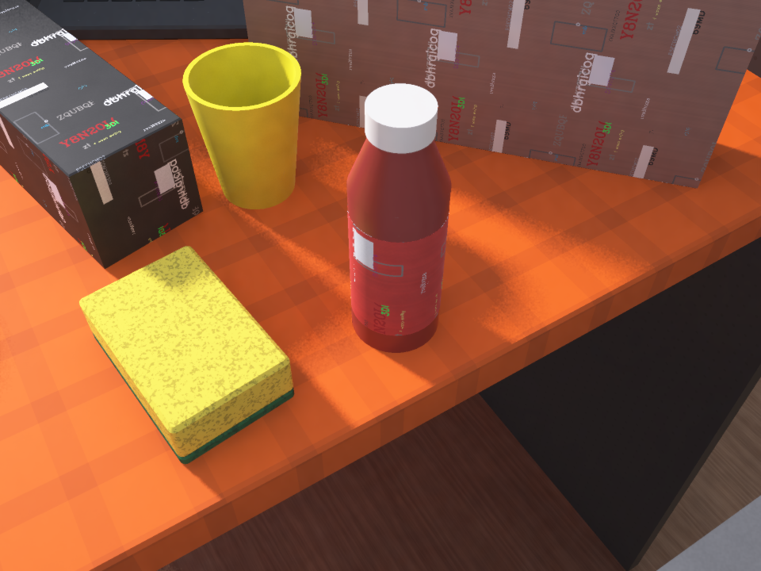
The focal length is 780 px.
Between pixel x=312, y=489 and the bottle seen at x=398, y=220, the greater distance from the camera belongs to pixel x=312, y=489.
The bottle seen at x=398, y=220 lies at a distance from the cup seen at x=252, y=132 of about 5.2 inches.
In this image, the cup seen at x=252, y=132 is behind the sponge seen at x=189, y=352 by roughly 2.2 inches.
The estimated distance from pixel x=689, y=254 to the sponge seen at x=189, y=352 is 11.5 inches.
